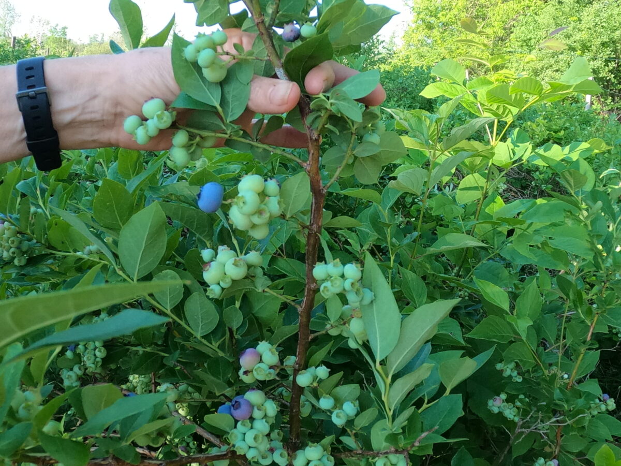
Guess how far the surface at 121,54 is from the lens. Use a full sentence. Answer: The estimated depth of the surface at 121,54 from the camera is 41.1cm.
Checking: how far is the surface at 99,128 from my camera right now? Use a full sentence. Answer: Judging by eye, the surface at 99,128 is 44.3cm from the camera.
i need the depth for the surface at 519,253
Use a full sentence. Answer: The camera's distance to the surface at 519,253 comes out to 49.5cm.
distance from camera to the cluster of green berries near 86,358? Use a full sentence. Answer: The z-distance from the camera to the cluster of green berries near 86,358 is 38.7cm.
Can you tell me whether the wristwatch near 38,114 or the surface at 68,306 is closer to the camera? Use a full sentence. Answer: Of the wristwatch near 38,114 and the surface at 68,306, the camera is closer to the surface at 68,306.
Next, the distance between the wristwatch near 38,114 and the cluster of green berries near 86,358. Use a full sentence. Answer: The estimated distance from the cluster of green berries near 86,358 to the wristwatch near 38,114 is 16.0cm.
